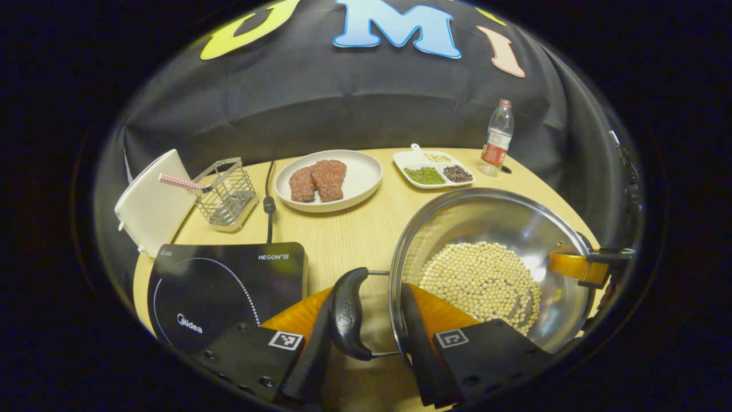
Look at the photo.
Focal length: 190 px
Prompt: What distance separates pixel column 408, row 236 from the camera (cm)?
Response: Depth: 16.1 centimeters.

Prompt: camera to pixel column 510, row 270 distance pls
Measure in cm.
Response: Depth: 18.2 centimeters.

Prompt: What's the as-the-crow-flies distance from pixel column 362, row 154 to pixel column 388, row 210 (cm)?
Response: Around 19.2 centimeters.

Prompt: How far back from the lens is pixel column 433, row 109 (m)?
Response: Depth: 0.435 meters.

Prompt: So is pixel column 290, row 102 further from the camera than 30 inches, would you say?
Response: No

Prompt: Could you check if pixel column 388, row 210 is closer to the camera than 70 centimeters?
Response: Yes

